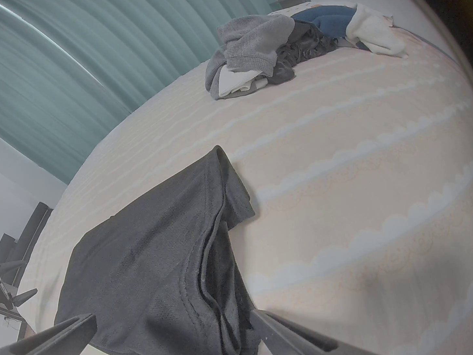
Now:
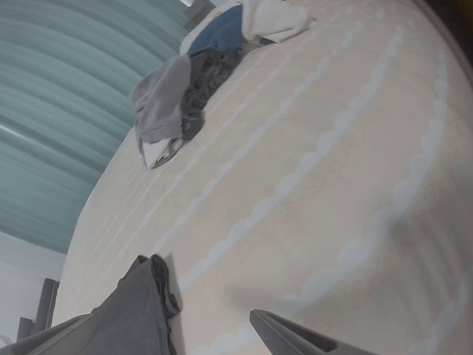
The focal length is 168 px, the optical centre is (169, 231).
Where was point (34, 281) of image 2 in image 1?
[27, 201]
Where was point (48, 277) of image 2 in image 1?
[42, 202]
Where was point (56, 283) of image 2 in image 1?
[49, 209]
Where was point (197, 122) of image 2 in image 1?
[290, 72]
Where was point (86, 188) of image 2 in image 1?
[112, 123]
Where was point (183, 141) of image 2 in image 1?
[268, 83]
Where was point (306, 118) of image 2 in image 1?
[397, 106]
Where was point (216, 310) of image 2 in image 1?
[319, 218]
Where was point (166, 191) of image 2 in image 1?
[243, 116]
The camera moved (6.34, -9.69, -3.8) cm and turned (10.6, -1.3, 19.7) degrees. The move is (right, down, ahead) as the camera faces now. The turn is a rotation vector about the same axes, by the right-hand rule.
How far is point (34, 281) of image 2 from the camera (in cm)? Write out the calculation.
Match in image 1: (27, 201)
Lens distortion: too large to triangulate
Depth ≈ 209.8 cm
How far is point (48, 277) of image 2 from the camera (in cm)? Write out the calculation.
Match in image 1: (42, 202)
Lens distortion: too large to triangulate
Depth ≈ 212.8 cm
